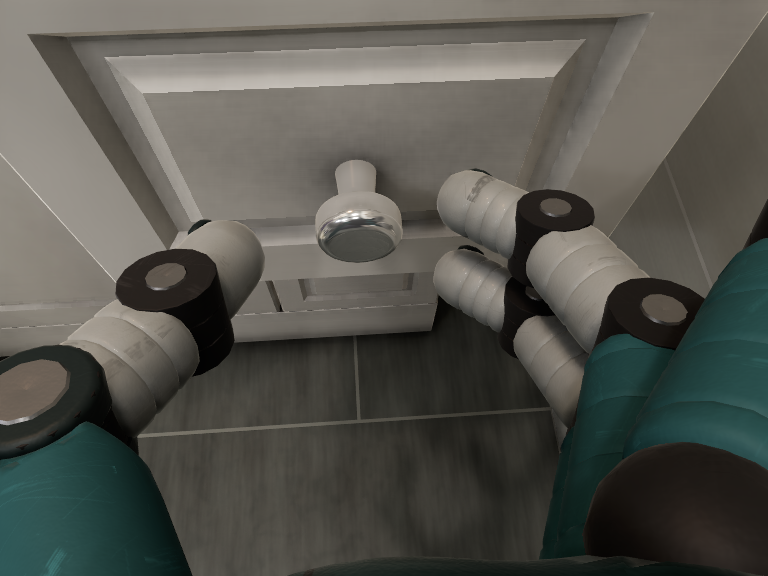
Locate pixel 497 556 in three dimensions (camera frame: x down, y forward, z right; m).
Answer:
(0.329, 0.690, 0.139)

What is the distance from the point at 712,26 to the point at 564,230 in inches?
2.67

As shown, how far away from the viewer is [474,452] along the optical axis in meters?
0.745

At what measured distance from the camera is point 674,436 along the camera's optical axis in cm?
5.1

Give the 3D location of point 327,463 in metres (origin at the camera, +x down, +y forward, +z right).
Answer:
(0.230, 0.736, -0.074)

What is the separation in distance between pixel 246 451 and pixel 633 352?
0.721 m

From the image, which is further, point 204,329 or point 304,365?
point 304,365

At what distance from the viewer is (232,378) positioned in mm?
786

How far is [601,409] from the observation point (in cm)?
8.1

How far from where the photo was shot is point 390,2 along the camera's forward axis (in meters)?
0.121

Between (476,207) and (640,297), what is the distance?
0.043 metres

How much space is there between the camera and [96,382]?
9.5 cm

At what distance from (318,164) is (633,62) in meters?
0.088

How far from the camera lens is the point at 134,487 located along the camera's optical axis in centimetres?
8.4

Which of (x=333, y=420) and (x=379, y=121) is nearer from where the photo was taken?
(x=379, y=121)

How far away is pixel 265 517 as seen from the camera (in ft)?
2.316

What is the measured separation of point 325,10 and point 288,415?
69.3cm

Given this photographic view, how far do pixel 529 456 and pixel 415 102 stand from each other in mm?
681

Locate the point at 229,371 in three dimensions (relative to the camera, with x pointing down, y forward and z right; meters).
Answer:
(0.117, 0.790, -0.217)

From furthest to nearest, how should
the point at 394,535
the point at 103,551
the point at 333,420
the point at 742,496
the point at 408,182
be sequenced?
1. the point at 333,420
2. the point at 394,535
3. the point at 408,182
4. the point at 103,551
5. the point at 742,496

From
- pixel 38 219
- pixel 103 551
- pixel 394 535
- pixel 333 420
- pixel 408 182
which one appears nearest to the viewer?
pixel 103 551

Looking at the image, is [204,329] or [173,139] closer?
[204,329]

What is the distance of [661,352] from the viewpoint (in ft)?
0.280
